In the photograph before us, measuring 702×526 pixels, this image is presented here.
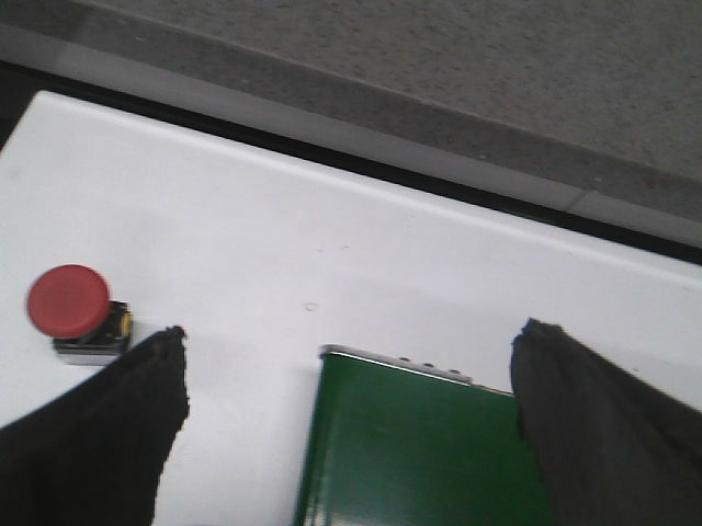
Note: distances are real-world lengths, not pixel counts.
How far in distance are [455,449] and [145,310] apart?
205mm

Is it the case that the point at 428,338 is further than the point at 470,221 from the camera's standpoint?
No

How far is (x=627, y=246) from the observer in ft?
1.43

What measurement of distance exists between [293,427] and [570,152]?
0.810ft

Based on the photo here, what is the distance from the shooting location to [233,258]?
0.37 m

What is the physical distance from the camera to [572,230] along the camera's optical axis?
0.43 metres

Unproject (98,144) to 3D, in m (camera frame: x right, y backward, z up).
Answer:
(-0.183, -0.390, 0.068)

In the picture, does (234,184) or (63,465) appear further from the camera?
(234,184)

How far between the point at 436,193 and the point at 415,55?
0.12m

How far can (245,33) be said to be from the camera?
1.103 ft

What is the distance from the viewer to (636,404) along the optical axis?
0.08 meters

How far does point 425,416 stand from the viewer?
0.898ft

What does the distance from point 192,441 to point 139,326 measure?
7.9cm

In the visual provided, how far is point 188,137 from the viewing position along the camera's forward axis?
40.7 cm

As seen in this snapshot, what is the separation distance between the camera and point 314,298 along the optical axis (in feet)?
1.20

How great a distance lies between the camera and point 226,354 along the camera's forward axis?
338 mm

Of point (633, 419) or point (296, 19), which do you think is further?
point (296, 19)

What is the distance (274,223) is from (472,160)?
0.15 m

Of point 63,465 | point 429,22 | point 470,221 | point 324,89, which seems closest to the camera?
point 63,465

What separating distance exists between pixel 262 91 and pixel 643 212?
0.948 feet

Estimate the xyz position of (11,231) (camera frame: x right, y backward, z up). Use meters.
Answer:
(-0.219, -0.349, 0.005)

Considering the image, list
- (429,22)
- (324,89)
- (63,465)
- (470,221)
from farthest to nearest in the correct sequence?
(470,221), (429,22), (324,89), (63,465)

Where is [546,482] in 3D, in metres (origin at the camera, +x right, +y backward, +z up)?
(0.036, -0.101, -0.045)
